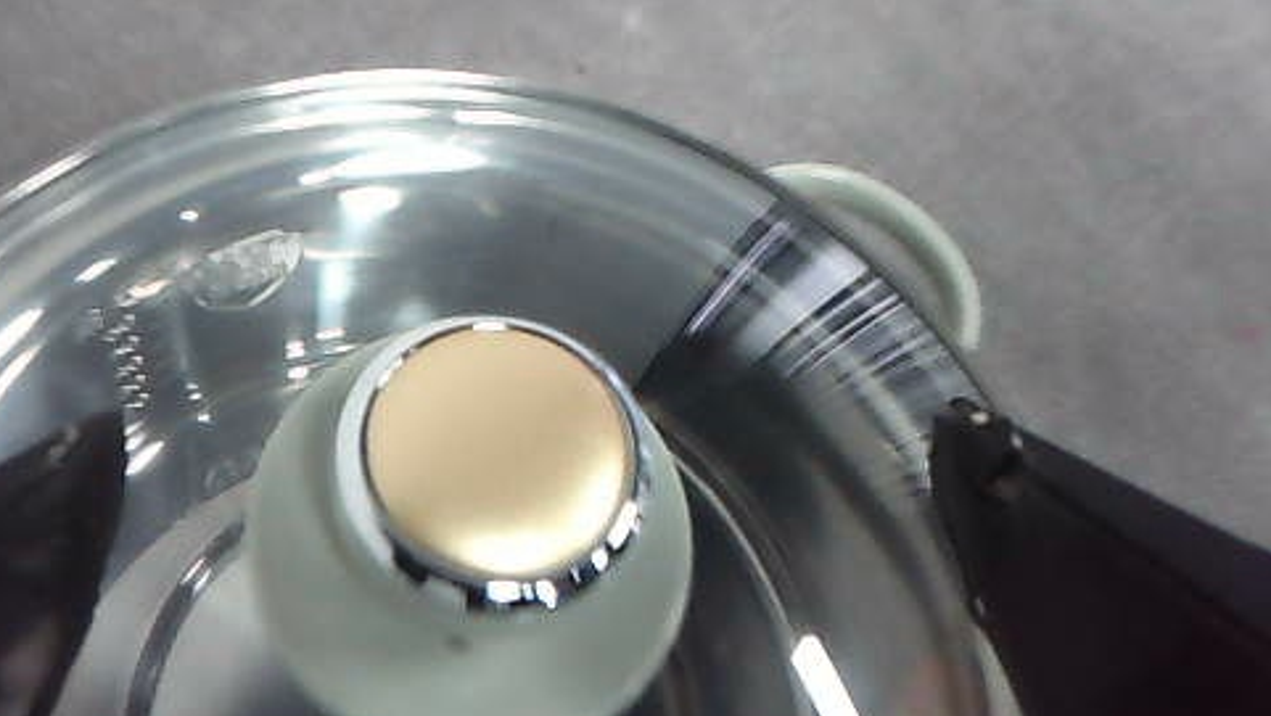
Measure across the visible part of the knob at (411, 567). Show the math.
Actual span ≈ 6.8 cm
Edge pixels: (265, 620), (675, 472)
Span in pixels = √((675 - 265)² + (620 - 472)²) = 436 px
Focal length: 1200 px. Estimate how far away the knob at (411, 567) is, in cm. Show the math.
Depth = focal length × actual span / span in pixels = 1200 × 6.8 / 436 = 18.7 cm
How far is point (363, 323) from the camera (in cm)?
28.5
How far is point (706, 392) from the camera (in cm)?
29.1
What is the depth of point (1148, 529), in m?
0.099
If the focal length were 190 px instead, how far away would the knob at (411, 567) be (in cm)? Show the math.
Depth = focal length × actual span / span in pixels = 190 × 6.8 / 436 = 3.0 cm
